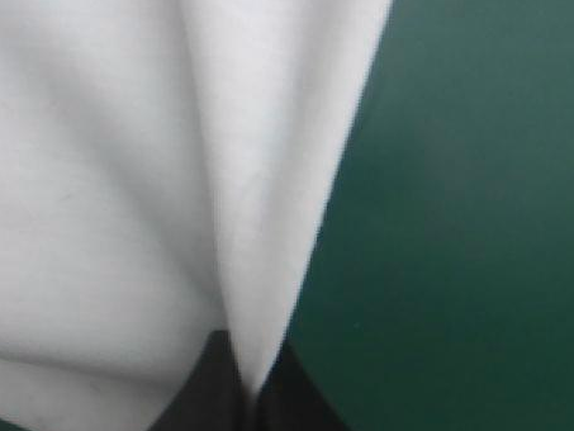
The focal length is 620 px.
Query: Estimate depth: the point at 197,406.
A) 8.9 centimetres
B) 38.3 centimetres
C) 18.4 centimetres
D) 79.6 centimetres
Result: A) 8.9 centimetres
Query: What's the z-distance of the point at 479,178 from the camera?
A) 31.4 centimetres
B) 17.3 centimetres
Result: B) 17.3 centimetres
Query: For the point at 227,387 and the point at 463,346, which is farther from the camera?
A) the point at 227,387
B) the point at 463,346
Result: B) the point at 463,346
